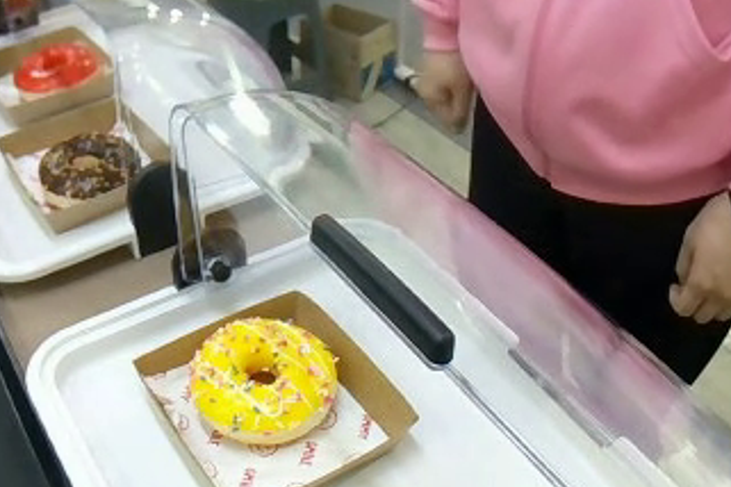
The chocolate donut located at (x=89, y=164) is roughly 90 millimeters across.
In this photo, of the red-glazed donut located at (x=64, y=64) and the chocolate donut located at (x=89, y=164), the one closer to the camera is the chocolate donut.
The straight-line distance between the chocolate donut located at (x=89, y=164) and the red-glazed donut located at (x=64, y=64) is 198 millimeters.
